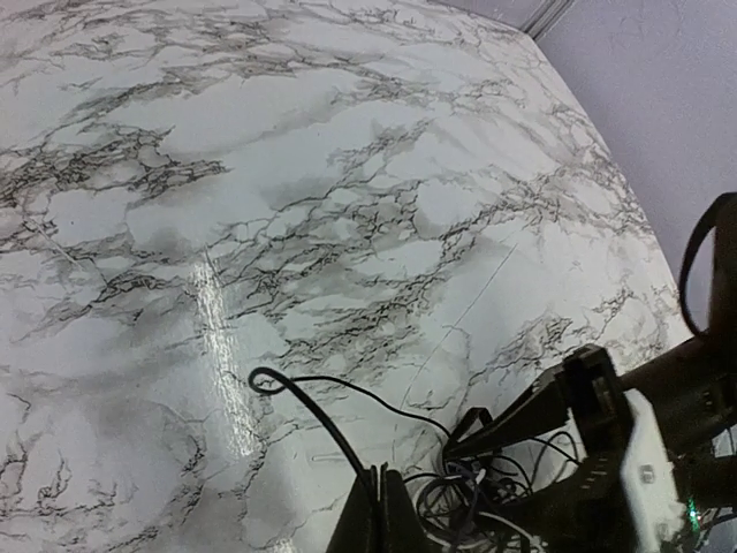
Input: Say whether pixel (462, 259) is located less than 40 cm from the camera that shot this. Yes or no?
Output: yes
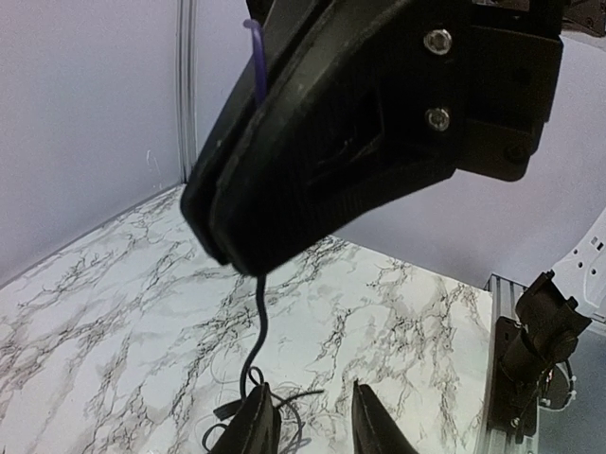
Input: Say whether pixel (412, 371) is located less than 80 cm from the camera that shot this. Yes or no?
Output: yes
